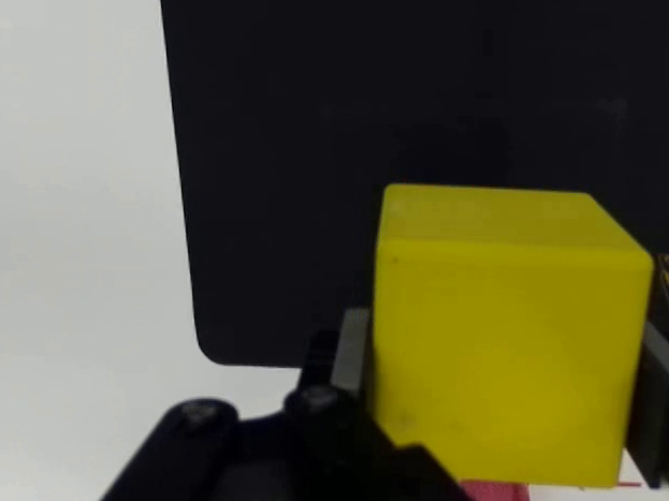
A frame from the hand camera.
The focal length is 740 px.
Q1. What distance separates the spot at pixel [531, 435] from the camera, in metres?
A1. 0.151 m

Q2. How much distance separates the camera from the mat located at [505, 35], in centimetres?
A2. 41.1 cm

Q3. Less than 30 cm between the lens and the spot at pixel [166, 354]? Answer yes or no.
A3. no

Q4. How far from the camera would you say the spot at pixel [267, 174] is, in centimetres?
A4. 45.9 cm

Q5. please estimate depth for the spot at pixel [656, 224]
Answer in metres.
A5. 0.426 m

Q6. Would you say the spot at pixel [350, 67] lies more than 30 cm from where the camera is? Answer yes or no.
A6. yes

